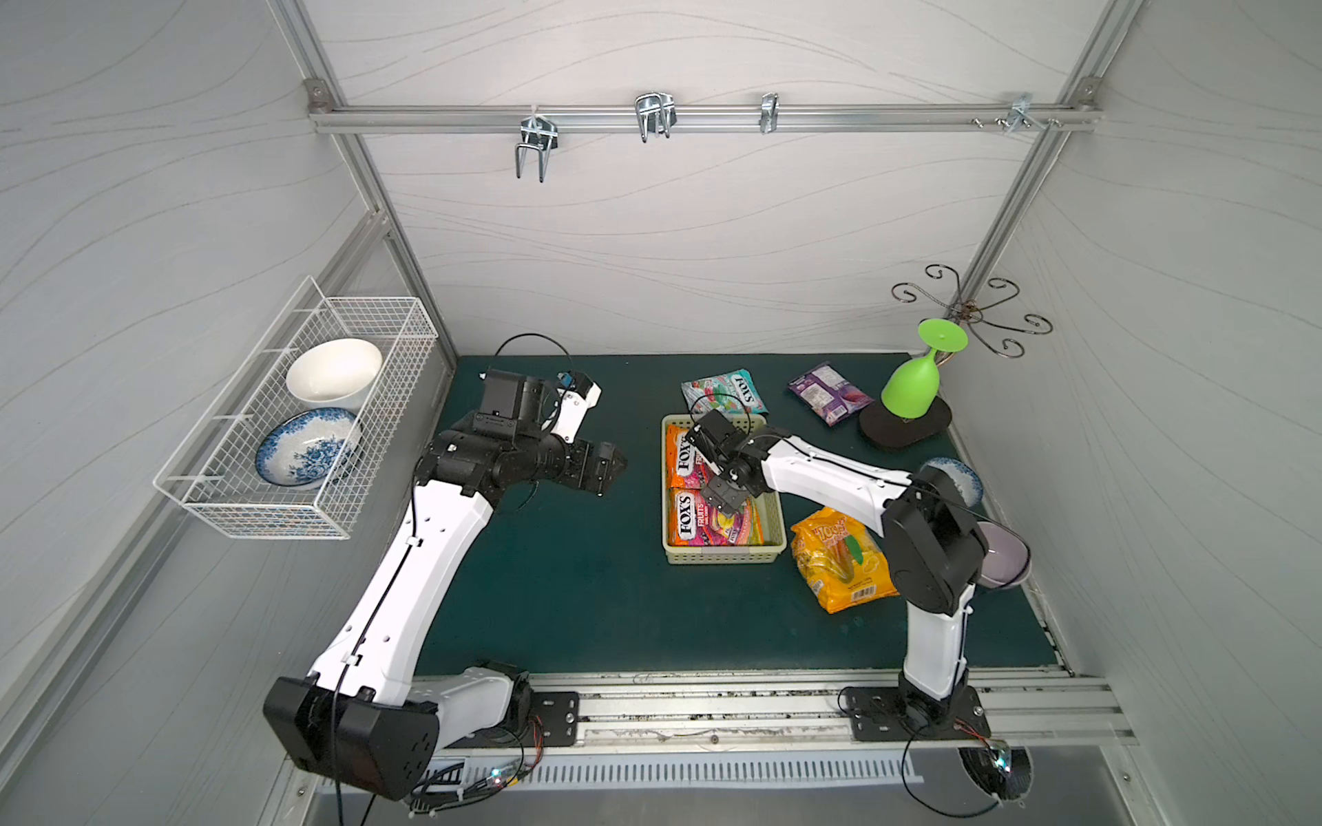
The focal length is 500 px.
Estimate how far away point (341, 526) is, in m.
0.586
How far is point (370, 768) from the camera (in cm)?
37.9
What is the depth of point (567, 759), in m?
0.720
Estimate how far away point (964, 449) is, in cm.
113.4
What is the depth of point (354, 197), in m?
0.899
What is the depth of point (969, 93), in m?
0.835
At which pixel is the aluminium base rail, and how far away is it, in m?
(628, 710), 0.765 m
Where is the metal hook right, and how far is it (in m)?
(1020, 110), 0.793 m
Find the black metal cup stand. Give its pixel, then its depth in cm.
(942, 286), 92.2 cm
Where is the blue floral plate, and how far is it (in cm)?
(304, 449), 66.1 cm
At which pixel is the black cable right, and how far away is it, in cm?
(903, 751), 66.3 cm
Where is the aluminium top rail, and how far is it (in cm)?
(324, 117), 78.5 cm
